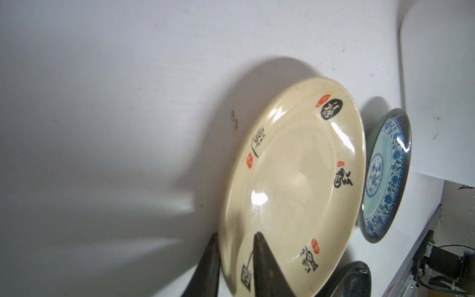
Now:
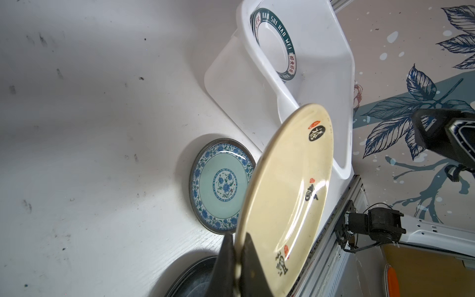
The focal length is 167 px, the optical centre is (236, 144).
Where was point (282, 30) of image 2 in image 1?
out of view
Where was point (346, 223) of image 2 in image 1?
[426, 255]
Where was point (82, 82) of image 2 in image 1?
out of view
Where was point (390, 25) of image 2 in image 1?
out of view
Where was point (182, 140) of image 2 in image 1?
[364, 95]
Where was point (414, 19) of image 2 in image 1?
out of view
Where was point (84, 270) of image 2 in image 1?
hidden
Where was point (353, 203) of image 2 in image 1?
[433, 235]
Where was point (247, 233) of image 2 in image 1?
moved
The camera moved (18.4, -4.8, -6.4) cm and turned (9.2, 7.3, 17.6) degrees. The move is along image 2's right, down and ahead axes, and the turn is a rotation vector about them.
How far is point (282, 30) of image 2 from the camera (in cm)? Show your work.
Same point in image 1: out of view, so can't triangulate
Depth by eye: about 48.3 cm
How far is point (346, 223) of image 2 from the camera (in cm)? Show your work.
Same point in image 1: (426, 255)
Lens distortion: small, but non-square pixels can throw off triangulation
Depth by eye: about 58.7 cm
